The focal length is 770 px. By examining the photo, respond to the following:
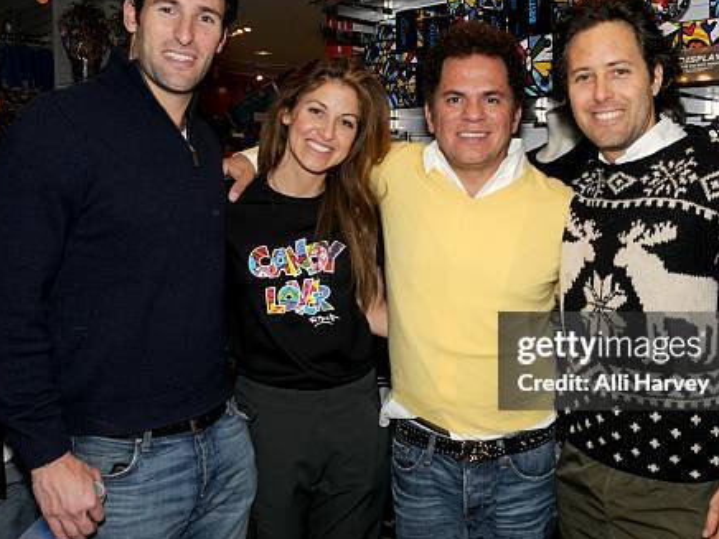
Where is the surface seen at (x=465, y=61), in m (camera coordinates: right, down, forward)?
(0.29, -0.57, 2.07)

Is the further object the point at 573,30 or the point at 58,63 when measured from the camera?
the point at 58,63

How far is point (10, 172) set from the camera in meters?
1.57

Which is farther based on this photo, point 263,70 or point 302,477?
point 263,70

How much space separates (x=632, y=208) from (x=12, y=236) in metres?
1.34

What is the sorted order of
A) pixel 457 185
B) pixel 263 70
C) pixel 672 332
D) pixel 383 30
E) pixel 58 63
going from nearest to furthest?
1. pixel 672 332
2. pixel 457 185
3. pixel 383 30
4. pixel 58 63
5. pixel 263 70

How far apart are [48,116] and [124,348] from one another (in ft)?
1.71

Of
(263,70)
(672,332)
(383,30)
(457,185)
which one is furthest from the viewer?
(263,70)

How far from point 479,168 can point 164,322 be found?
0.90 meters

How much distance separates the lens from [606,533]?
184 centimetres

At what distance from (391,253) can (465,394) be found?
456 mm

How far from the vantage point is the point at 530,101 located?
2721 mm

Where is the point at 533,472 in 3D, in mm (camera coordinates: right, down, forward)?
(458, 534, 2014)

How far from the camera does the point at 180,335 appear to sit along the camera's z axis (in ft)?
5.96

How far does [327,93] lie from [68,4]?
7.84 m

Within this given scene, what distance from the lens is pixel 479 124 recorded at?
2.02 metres

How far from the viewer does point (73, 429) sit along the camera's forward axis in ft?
5.75

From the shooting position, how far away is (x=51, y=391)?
1628 millimetres

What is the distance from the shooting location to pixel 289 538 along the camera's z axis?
7.20 feet

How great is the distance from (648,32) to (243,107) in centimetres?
171

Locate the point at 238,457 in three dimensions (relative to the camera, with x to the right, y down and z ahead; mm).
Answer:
(-308, 480, 2003)

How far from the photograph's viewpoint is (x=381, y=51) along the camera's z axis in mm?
3314
